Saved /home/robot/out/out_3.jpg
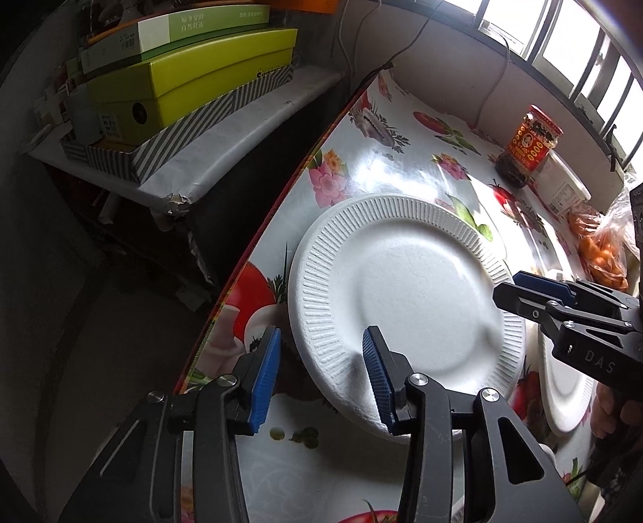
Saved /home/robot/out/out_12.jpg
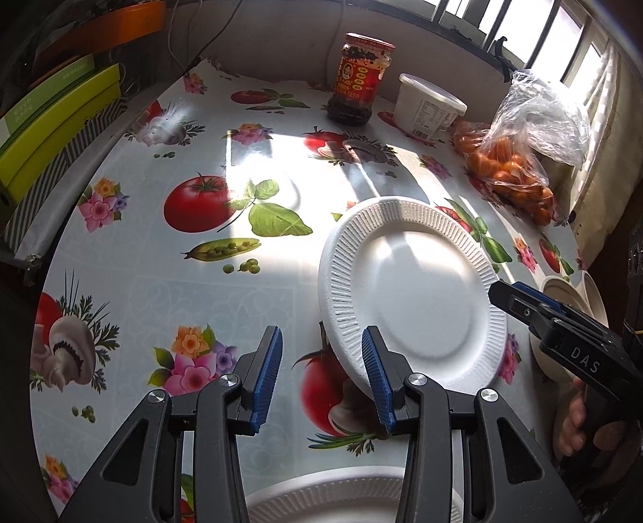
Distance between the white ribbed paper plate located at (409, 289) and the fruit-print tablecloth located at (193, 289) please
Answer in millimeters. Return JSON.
{"value_mm": 153}
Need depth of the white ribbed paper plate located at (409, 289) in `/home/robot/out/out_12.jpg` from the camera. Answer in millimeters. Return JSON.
{"value_mm": 174}
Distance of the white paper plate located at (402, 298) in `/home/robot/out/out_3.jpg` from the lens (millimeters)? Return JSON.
{"value_mm": 149}
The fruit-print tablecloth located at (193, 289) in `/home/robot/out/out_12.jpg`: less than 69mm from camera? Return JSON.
{"value": false}
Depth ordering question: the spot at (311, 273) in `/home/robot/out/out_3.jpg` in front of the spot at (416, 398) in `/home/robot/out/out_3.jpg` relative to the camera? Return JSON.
{"value": false}
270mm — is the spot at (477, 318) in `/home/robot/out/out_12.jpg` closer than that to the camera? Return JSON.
{"value": true}
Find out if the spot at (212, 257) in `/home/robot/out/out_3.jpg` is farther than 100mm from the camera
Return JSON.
{"value": true}
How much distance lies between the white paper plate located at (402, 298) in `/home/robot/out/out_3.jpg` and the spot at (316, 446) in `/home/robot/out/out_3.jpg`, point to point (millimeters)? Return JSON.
{"value_mm": 102}
